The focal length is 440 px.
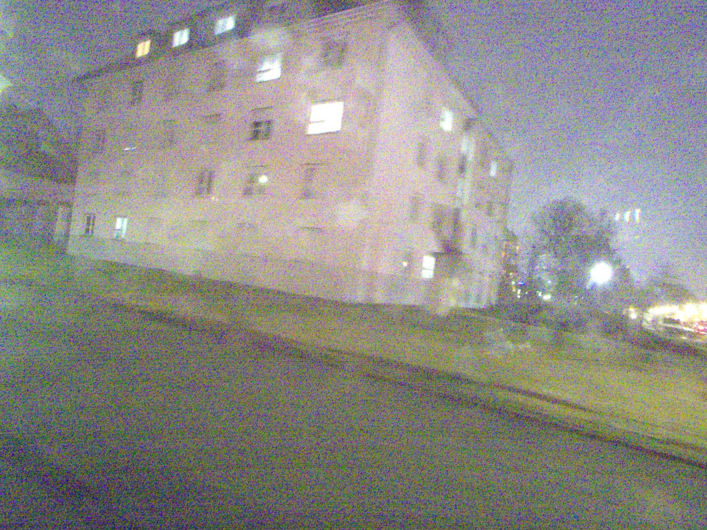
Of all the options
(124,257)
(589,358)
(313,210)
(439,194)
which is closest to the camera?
(589,358)

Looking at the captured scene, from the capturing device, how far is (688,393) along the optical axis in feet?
26.2

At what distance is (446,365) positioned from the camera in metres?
7.28

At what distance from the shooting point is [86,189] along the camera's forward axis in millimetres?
29352

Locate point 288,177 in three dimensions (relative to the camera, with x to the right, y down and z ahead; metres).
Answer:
(-2.95, -3.79, 19.72)

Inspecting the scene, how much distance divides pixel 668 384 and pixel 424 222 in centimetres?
1521

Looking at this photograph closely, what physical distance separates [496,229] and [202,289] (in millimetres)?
25760

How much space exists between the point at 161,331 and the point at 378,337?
447 cm

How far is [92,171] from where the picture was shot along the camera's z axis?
29.1 m

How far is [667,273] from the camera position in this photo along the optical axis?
33.5 meters

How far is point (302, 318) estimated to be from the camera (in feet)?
36.5

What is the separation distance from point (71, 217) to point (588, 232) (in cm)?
6433

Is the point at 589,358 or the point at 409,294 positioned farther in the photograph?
the point at 409,294

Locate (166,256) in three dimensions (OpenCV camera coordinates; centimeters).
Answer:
(-1037, -44, 2405)

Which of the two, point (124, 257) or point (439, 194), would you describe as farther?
point (124, 257)

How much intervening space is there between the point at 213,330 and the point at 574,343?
40.8 feet

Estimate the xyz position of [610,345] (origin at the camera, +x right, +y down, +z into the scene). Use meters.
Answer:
(9.88, 3.00, 16.91)

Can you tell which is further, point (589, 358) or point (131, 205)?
point (131, 205)

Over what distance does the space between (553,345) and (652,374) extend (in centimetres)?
330

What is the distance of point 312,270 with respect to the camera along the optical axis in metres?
18.6

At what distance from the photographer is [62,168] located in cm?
4552

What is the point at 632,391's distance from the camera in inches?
289

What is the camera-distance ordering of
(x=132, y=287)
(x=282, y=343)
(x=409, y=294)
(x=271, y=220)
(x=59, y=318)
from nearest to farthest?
1. (x=282, y=343)
2. (x=59, y=318)
3. (x=132, y=287)
4. (x=271, y=220)
5. (x=409, y=294)
